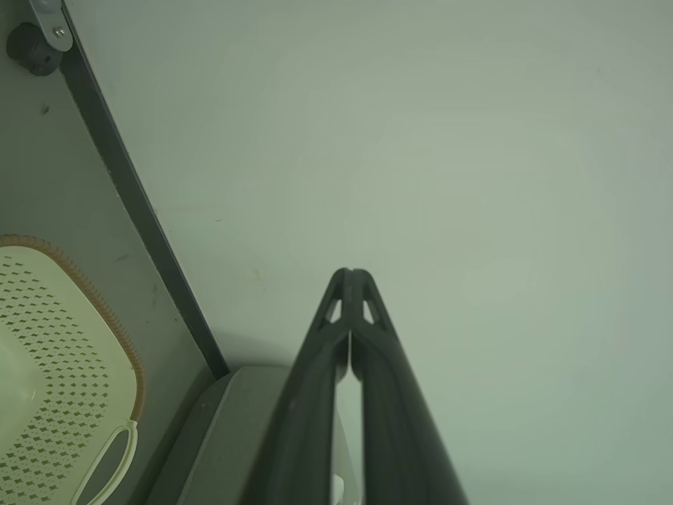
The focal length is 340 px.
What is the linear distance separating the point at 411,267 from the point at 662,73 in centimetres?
46.6

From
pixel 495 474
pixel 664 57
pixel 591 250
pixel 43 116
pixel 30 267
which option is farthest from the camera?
pixel 495 474

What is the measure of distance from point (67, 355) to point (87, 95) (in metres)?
0.415

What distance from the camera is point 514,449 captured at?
36.26 inches

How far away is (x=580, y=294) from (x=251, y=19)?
74.1 cm

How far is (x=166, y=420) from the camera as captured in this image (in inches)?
28.65

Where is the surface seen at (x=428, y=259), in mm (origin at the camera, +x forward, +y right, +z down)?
(640, 181, 15)

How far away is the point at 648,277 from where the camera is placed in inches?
22.92

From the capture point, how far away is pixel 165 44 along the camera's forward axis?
1.668 ft

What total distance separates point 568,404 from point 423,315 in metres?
0.473

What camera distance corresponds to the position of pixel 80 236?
1.863 feet

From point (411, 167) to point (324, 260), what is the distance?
0.803 ft

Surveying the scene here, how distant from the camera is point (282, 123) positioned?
547mm

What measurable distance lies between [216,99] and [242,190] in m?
0.152

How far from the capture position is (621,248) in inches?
22.22

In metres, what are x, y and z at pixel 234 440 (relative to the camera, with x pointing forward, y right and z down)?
(0.667, -0.206, 0.384)

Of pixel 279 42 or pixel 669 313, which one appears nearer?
pixel 279 42

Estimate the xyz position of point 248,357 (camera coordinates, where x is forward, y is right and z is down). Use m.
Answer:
(0.862, -0.223, 0.272)

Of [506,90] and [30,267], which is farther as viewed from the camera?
[506,90]

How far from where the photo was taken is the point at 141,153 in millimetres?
607

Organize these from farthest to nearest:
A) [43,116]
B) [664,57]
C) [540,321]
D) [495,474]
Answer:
[495,474] → [540,321] → [43,116] → [664,57]

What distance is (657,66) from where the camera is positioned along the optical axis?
0.424 metres
